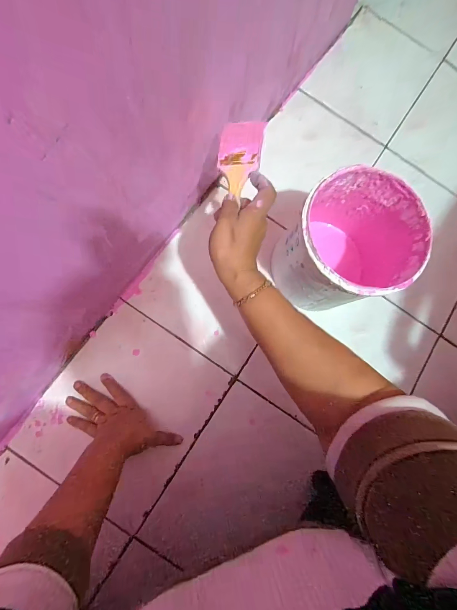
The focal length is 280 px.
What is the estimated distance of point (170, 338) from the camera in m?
0.502

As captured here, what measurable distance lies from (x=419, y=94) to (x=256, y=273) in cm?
66.3

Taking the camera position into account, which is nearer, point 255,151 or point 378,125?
point 255,151

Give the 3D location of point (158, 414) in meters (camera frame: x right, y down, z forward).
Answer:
(-0.118, 0.185, 0.474)

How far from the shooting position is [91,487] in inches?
13.03

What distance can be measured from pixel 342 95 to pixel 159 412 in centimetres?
76.9

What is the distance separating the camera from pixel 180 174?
499 millimetres

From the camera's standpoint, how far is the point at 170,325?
0.506 meters

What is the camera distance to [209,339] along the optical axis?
0.508 metres

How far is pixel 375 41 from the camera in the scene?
25.44 inches

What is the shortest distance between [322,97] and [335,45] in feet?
0.423

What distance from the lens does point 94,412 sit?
1.519 ft

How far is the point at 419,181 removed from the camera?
611 millimetres

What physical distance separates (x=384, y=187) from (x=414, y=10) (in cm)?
58.4

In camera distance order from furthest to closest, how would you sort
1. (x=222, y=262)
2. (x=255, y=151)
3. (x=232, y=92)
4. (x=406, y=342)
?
(x=406, y=342), (x=232, y=92), (x=255, y=151), (x=222, y=262)

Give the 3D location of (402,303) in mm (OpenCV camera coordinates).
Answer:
(412, -4, 667)

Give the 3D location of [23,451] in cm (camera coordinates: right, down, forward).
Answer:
(-32.4, 23.0, 44.5)

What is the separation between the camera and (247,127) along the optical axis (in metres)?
0.380

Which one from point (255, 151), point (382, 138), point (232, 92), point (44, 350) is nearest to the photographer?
point (255, 151)

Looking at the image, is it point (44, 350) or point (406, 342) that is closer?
point (44, 350)

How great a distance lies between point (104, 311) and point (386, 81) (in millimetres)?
795

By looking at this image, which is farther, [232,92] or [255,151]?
[232,92]

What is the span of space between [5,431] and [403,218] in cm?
67.5
